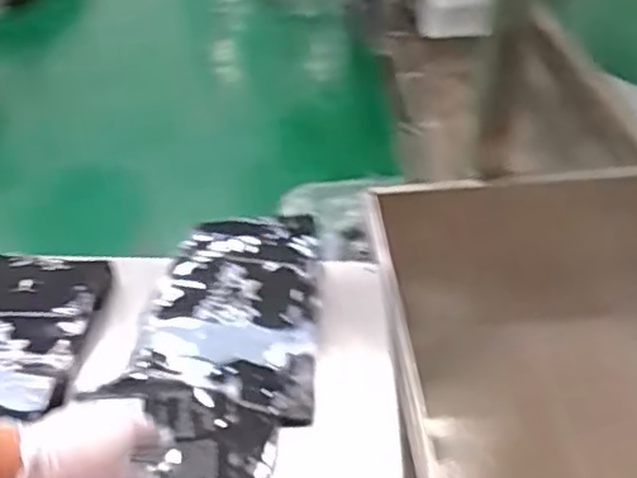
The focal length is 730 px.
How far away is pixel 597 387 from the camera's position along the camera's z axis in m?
1.228

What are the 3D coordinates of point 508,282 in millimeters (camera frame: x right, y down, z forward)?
(363, 91, 1483)

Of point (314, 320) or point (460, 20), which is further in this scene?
point (460, 20)

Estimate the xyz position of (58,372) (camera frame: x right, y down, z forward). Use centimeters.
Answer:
(-28.5, 14.5, 76.5)

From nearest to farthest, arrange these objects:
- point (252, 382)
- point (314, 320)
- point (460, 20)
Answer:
point (252, 382)
point (314, 320)
point (460, 20)

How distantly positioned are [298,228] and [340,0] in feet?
6.034

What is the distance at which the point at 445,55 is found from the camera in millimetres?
2038

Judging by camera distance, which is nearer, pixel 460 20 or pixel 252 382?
pixel 252 382

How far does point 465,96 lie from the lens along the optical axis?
186.8 cm

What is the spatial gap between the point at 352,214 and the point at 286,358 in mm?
858

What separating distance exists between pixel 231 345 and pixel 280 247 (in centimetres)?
17.8

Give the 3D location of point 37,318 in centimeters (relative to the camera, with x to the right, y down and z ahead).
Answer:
(-33.8, 9.6, 84.3)

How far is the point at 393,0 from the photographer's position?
91.66 inches

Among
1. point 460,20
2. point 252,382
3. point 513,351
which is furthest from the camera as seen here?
point 460,20

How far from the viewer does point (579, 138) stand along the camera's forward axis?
191.3 centimetres

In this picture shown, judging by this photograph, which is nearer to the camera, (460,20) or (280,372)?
(280,372)

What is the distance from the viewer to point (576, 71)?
185.1 centimetres

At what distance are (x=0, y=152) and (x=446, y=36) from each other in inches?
57.61

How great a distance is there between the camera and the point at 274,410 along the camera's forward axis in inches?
30.02

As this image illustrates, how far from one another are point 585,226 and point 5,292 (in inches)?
40.29

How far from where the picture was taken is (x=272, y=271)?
3.032 feet

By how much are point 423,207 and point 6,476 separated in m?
1.150

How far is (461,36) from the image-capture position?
6.694 ft
